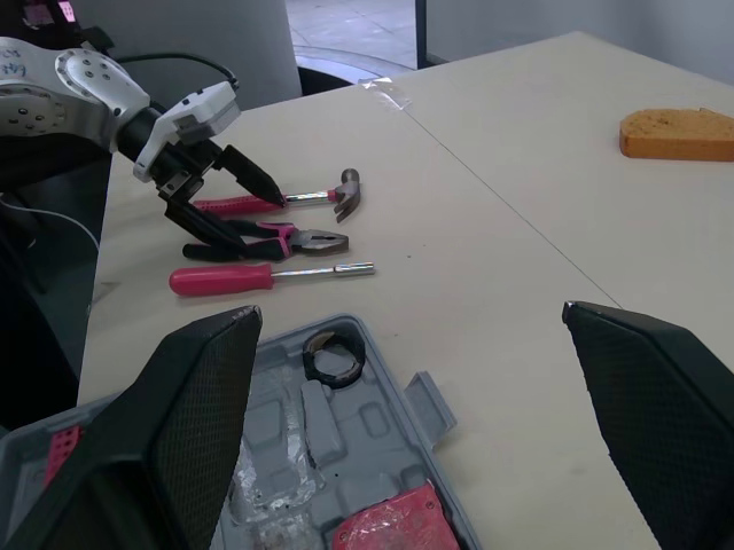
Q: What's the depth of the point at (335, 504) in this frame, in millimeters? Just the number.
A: 252
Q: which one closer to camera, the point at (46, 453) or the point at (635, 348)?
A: point at (635, 348)
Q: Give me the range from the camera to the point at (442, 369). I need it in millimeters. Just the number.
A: 322
